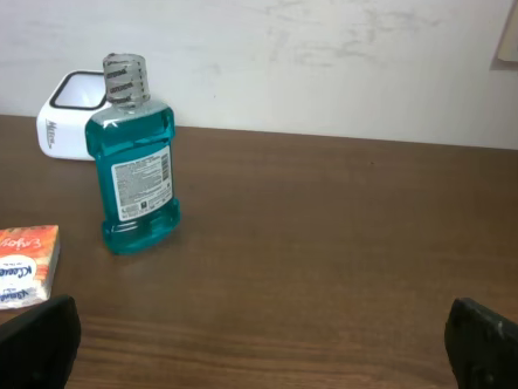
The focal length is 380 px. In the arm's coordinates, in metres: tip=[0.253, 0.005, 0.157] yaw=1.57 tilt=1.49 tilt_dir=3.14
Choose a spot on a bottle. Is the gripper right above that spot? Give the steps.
Bottle: at (130, 130)
Spot straight below the gripper: below the image
Error right in the image ≈ -0.105 m
Error up in the image ≈ 0.218 m
Image right, in the arm's axes = (cos(yaw), sin(yaw)) = (cos(1.57), sin(1.57)) = (0.001, 1.000)
Image up, in the arm's axes = (-sin(yaw), cos(yaw)) = (-1.000, 0.001)
Move = error right × image right + error up × image up = -0.105 × (0.001, 1.000) + 0.218 × (-1.000, 0.001) = (-0.218, -0.105) m
Target = tip + move = (0.253, 0.005) + (-0.218, -0.105) = (0.035, -0.100) m
Length of the move = √((-0.218)² + (-0.105)²) = 0.242 m
Lined up (within 0.02 m)? 0.242 ≥ 0.02, so no
